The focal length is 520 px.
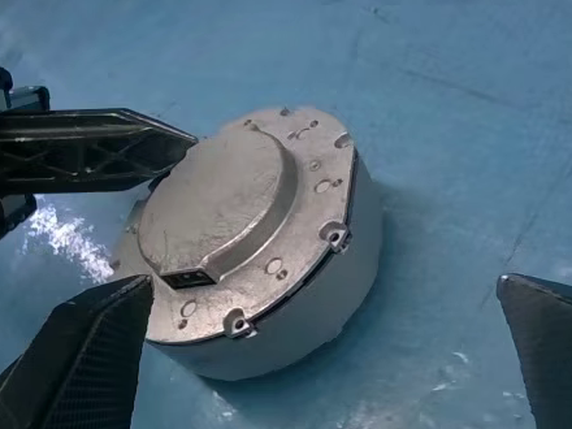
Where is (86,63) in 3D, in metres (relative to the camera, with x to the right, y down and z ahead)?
(-0.163, -0.124, 0.415)

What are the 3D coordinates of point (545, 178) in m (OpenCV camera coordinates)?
(0.087, -0.012, 0.174)

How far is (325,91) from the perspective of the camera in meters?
0.25

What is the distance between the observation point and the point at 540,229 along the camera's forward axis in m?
0.16

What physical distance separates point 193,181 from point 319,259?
0.06 m

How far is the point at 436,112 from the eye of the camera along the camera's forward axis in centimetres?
21.4

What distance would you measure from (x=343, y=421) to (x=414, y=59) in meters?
0.16

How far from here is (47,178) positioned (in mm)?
179

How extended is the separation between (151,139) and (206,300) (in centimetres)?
6.6

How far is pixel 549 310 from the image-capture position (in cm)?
8.6

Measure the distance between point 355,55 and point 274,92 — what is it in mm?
45

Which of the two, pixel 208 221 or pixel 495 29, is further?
pixel 495 29

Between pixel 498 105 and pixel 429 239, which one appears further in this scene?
pixel 498 105

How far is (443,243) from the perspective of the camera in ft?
0.58

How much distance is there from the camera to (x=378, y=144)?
217 millimetres

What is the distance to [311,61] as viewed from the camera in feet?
0.90

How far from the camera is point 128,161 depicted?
7.13 inches

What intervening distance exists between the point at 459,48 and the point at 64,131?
0.553ft

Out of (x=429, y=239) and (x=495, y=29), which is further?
(x=495, y=29)

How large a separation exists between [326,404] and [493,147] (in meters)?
0.11

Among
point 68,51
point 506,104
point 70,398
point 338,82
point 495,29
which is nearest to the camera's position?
point 70,398

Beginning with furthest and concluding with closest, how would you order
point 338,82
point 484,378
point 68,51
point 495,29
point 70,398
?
point 68,51
point 338,82
point 495,29
point 484,378
point 70,398

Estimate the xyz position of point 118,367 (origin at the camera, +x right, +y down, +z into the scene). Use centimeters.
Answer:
(-2.7, 2.5, 8.2)
